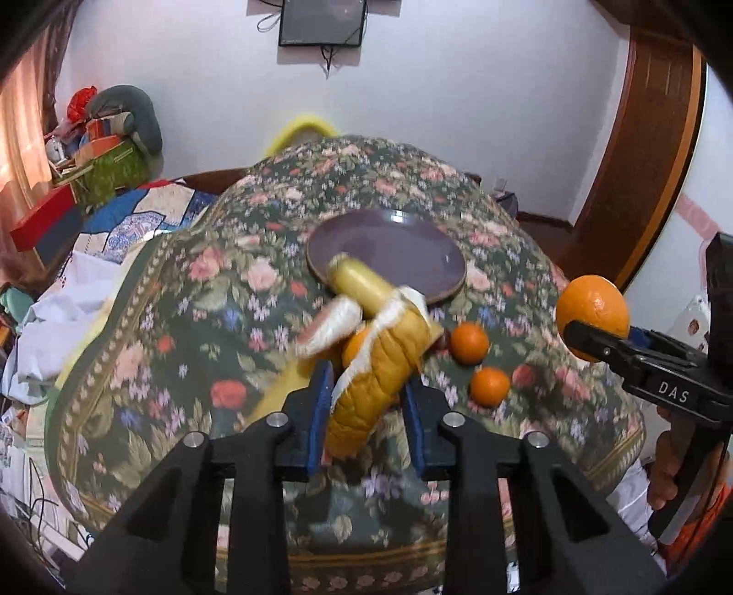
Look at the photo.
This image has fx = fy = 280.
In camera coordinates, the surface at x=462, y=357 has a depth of 23.2 cm.
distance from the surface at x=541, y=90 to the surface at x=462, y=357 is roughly 188.8 cm
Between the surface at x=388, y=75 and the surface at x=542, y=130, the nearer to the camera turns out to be the surface at x=388, y=75.
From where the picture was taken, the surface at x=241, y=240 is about 32.1 cm away.
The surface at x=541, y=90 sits 113.6 cm from the camera.
